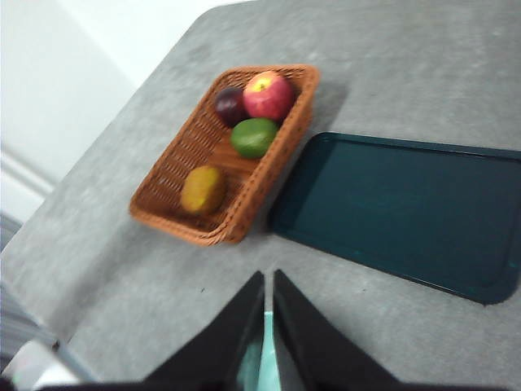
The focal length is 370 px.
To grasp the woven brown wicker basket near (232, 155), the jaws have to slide left.
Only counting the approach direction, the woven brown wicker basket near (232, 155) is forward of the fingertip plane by 17 inches.
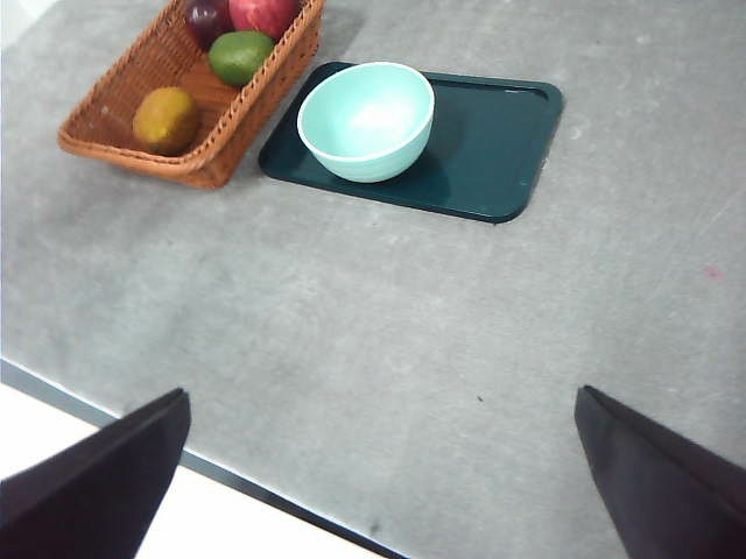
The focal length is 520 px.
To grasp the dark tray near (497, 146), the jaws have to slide right.
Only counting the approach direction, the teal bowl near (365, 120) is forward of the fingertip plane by 17 inches.
